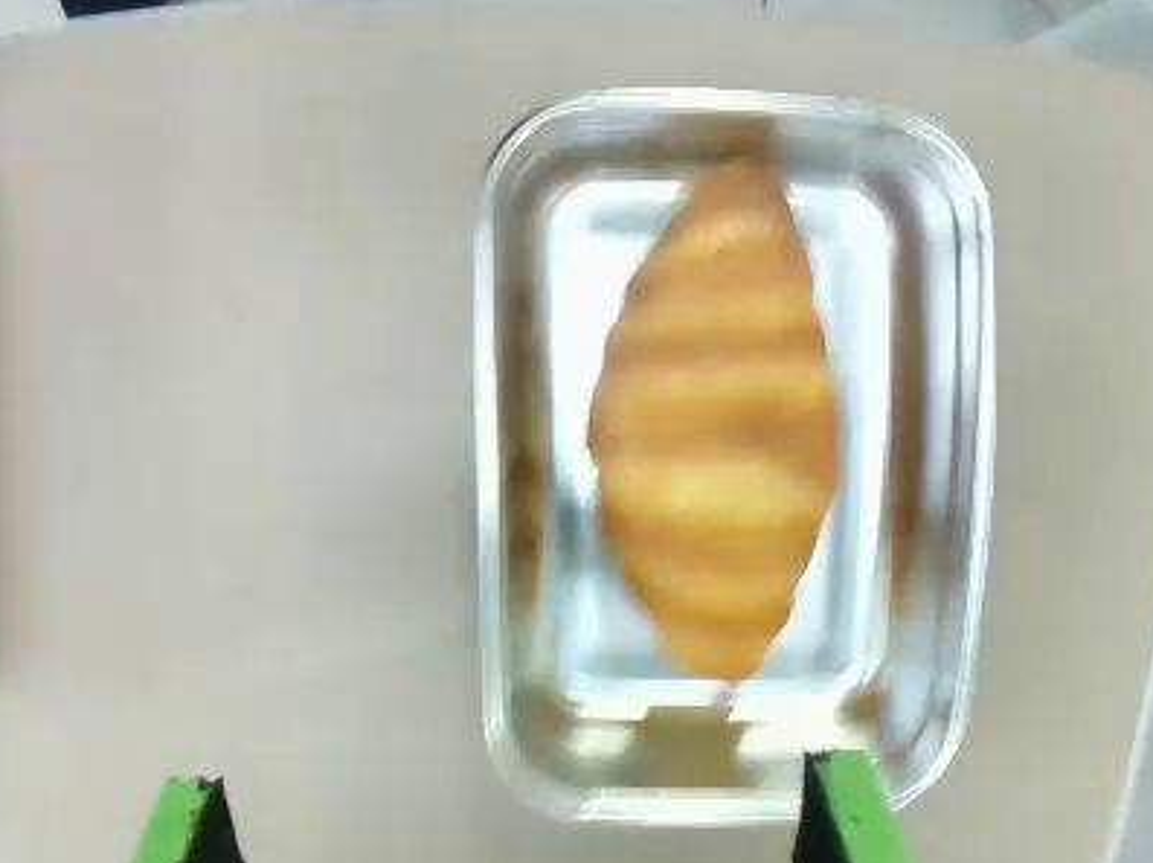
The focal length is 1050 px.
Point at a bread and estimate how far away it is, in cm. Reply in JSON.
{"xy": [715, 425], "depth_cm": 25.6}
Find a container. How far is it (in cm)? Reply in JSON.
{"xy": [948, 469], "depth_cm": 26.0}
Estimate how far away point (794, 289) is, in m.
0.253
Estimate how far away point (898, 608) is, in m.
0.299
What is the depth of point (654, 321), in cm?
25.9
